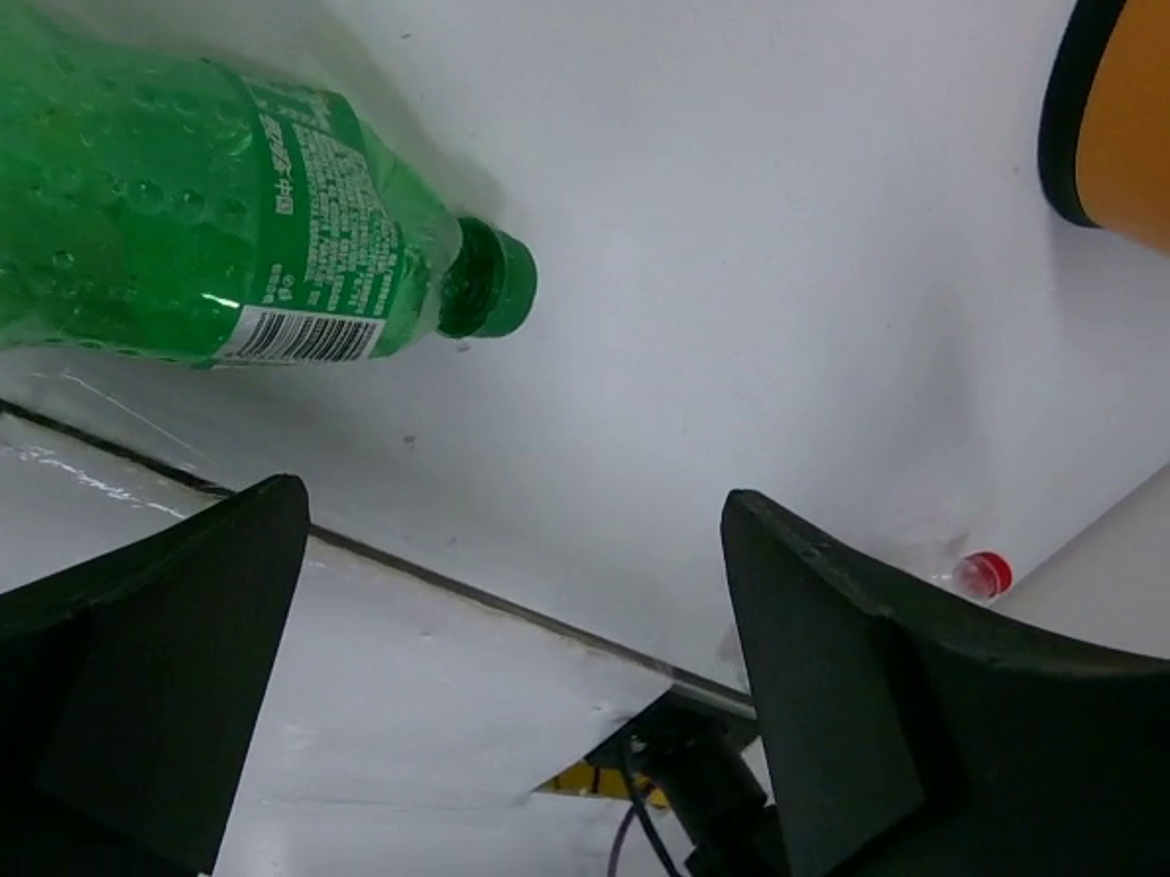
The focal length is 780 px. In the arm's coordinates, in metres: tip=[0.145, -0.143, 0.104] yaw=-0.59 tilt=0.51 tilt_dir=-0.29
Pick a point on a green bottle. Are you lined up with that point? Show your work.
Green bottle: at (122, 199)
Going straight down, the gripper lands at: (356, 264)
Error right in the picture ≈ -0.047 m
Error up in the picture ≈ 0.056 m
Picture right, in the arm's axes = (cos(yaw), sin(yaw)) = (cos(-0.59), sin(-0.59)) = (0.831, -0.556)
Picture up, in the arm's axes = (-sin(yaw), cos(yaw)) = (0.556, 0.831)
Move = error right × picture right + error up × picture up = -0.047 × (0.831, -0.556) + 0.056 × (0.556, 0.831) = (-0.008, 0.073) m
Target = tip + move = (0.145, -0.143) + (-0.008, 0.073) = (0.137, -0.070) m
Distance to move = √((-0.008)² + 0.073²) = 0.073 m
Lined up (within 0.02 m)? 0.073 ≥ 0.02, so no
